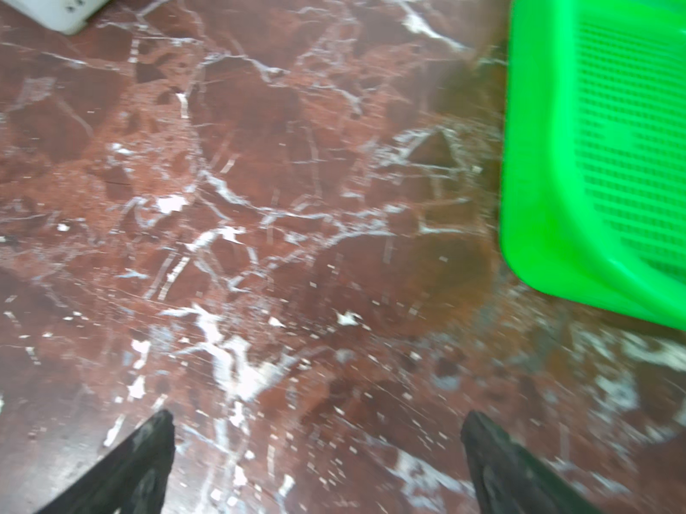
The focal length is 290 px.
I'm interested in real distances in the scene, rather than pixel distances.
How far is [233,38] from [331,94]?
113mm

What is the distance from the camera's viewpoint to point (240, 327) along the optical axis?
19.3cm

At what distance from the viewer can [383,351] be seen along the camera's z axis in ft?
0.664

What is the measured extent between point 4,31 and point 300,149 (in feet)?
0.985

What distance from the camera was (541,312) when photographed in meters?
0.227

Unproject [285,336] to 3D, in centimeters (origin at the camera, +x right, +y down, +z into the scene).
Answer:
(-4.0, 5.1, 19.6)

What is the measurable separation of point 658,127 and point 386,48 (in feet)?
0.822

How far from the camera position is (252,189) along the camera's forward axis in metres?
0.227

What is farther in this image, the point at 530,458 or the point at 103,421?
the point at 103,421

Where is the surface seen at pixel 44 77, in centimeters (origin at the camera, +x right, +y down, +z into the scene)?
(-26.4, -14.9, 23.2)

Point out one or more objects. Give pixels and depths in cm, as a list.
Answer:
- green basket (627, 178): 26.6 cm

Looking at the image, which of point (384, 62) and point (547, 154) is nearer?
point (547, 154)

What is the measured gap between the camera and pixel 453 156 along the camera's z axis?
0.858 ft

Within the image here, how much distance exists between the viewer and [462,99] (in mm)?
283

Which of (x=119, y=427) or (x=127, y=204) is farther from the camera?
(x=127, y=204)

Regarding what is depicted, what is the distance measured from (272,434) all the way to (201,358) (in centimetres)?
6.5

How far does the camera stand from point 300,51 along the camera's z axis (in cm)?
27.8

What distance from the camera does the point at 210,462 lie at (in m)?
0.167
